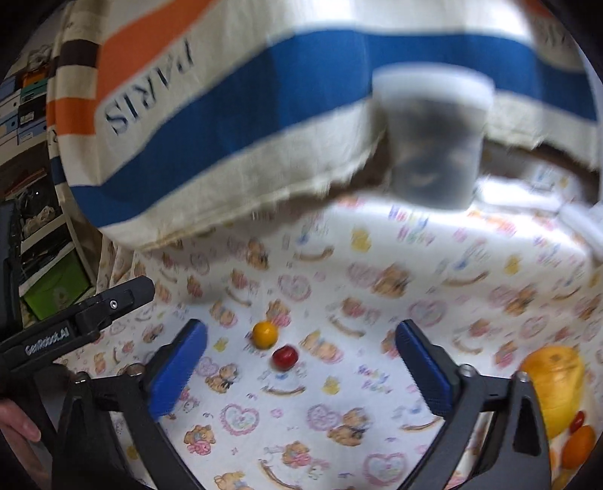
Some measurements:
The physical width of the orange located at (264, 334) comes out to 3 centimetres.
